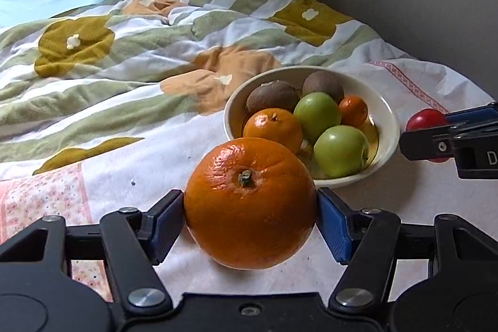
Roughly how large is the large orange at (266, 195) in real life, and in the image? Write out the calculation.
Real size ≈ 5.2 cm
Endpoints: (191, 233), (309, 174)
Size in pixels = √((309 - 191)² + (233 - 174)²) = 132 px
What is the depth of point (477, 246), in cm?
7.8
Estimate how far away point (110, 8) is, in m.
1.163
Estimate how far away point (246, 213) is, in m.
0.124
